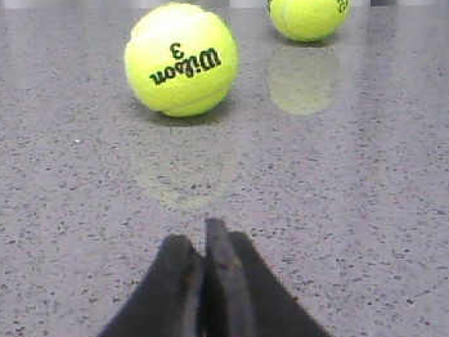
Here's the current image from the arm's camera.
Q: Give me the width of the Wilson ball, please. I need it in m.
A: Best guess: 0.068 m.
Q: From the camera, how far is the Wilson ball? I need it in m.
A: Around 0.358 m.
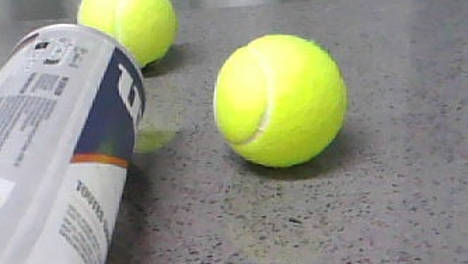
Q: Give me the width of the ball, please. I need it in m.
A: Best guess: 0.067 m.
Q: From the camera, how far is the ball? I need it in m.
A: Around 0.323 m.
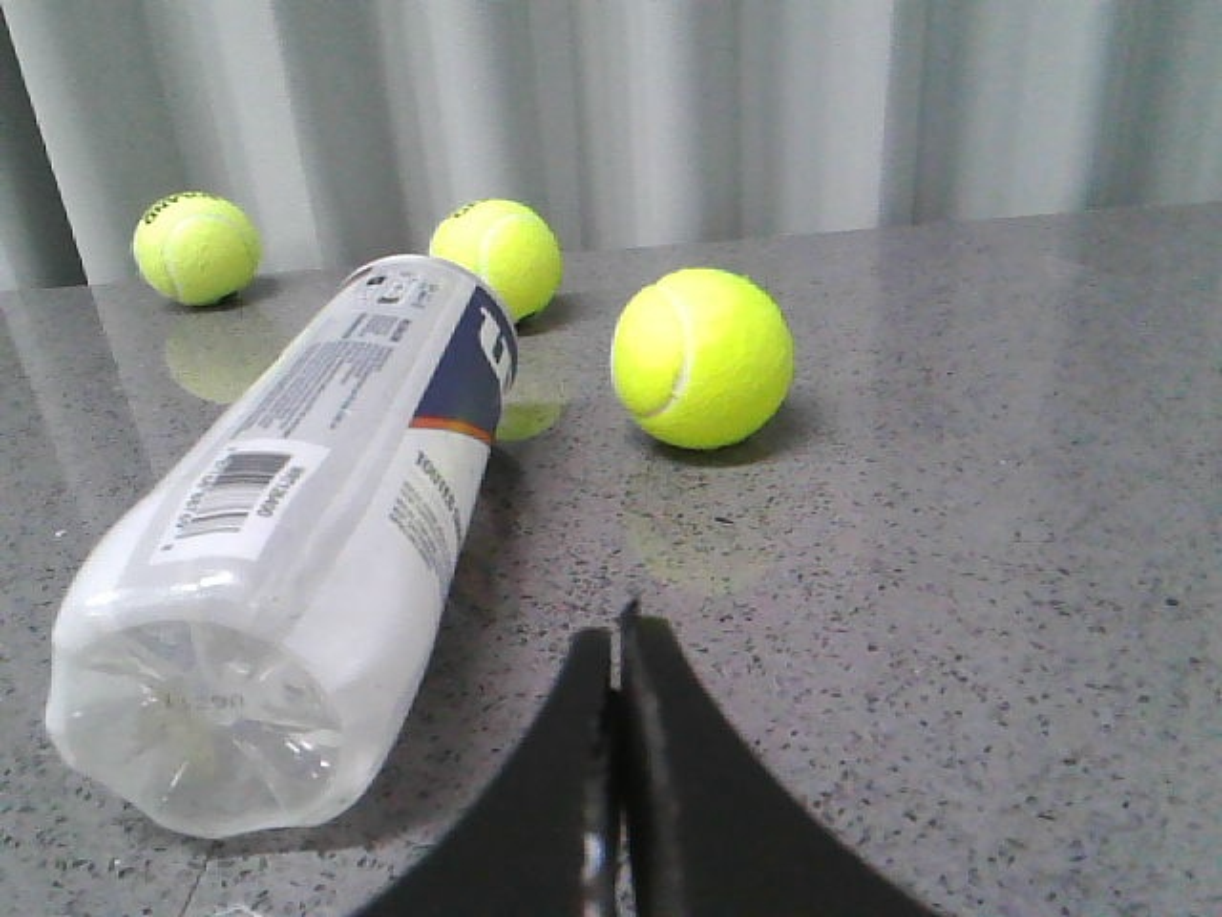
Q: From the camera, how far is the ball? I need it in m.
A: Around 0.319 m.
